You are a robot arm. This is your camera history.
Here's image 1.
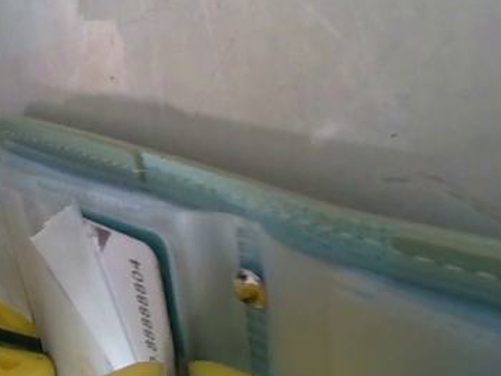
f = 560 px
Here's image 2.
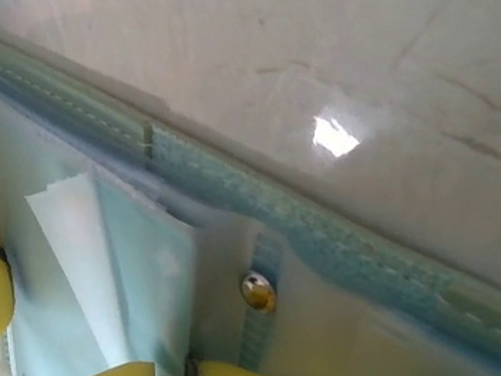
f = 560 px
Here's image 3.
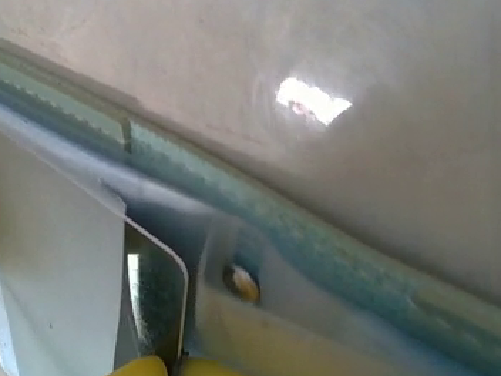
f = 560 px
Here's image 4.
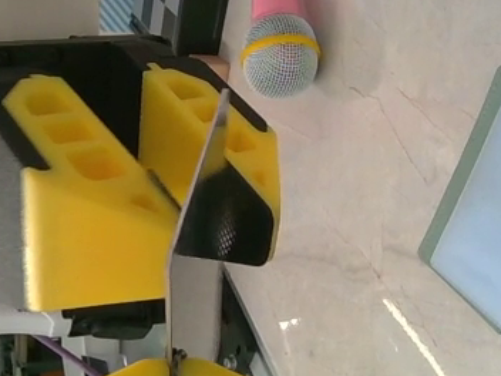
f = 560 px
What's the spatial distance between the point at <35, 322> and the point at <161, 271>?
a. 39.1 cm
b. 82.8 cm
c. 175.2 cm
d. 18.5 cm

a

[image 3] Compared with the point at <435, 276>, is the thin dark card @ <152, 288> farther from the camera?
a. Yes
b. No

a

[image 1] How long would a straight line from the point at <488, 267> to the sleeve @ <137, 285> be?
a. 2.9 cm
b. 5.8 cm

b

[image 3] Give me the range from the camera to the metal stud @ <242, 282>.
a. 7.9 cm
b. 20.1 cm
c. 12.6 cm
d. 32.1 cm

a

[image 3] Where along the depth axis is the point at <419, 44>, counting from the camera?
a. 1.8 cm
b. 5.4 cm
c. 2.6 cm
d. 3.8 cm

b

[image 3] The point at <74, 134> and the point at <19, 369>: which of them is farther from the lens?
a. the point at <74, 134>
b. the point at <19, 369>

b

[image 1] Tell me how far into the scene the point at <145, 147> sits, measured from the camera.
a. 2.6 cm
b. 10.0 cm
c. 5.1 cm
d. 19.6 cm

b

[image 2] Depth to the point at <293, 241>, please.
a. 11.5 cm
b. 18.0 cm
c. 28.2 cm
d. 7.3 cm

d

